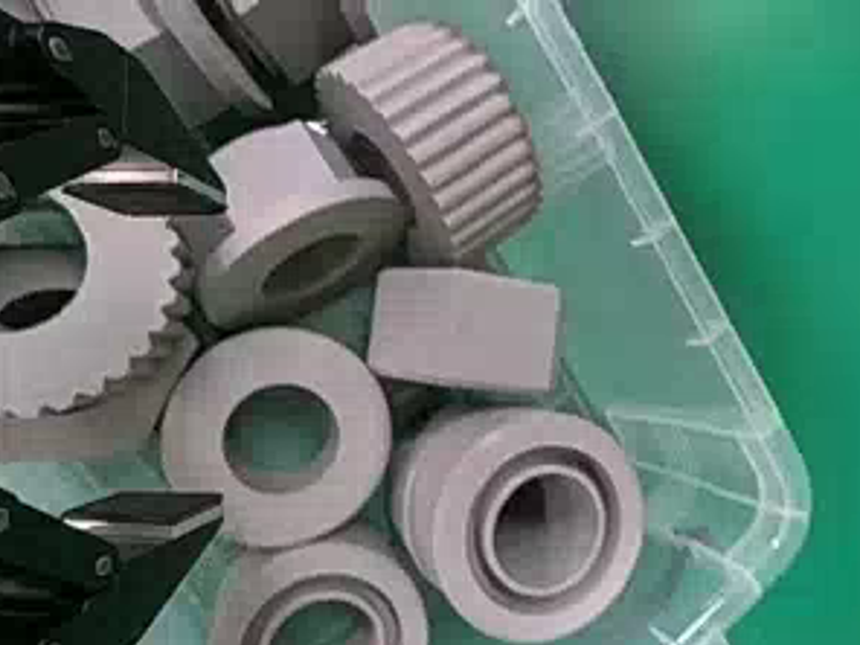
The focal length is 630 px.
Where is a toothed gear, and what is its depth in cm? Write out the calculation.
Pixel: (416, 103)
Edge pixels: (378, 41), (501, 238)
Apparent span = sqrt((501 - 378)^2 + (238 - 41)^2) = 232 px
Physical span ≈ 9.4 cm
Distance from the camera = focal length * physical span / apparent span = 630 * 9.4 / 232 = 25.5 cm
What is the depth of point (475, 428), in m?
0.272
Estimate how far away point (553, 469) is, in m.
0.267
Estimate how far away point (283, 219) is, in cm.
23.4
